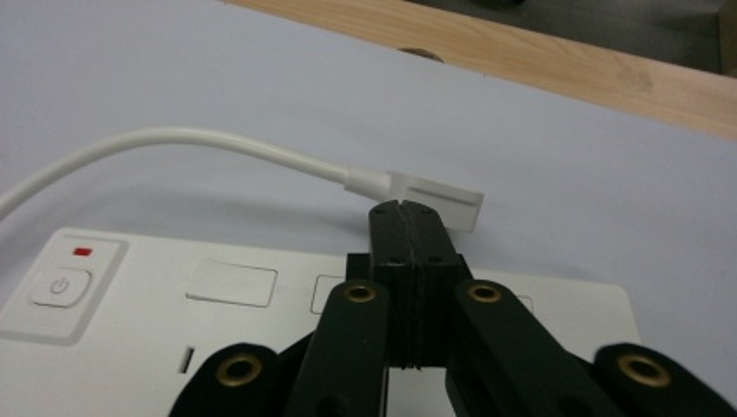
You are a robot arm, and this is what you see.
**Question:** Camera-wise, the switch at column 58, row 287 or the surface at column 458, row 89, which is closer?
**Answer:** the switch at column 58, row 287

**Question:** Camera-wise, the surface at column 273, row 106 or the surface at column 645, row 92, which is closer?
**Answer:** the surface at column 273, row 106

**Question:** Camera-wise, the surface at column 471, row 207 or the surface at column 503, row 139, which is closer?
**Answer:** the surface at column 471, row 207

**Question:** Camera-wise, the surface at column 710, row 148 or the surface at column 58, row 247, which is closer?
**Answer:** the surface at column 58, row 247

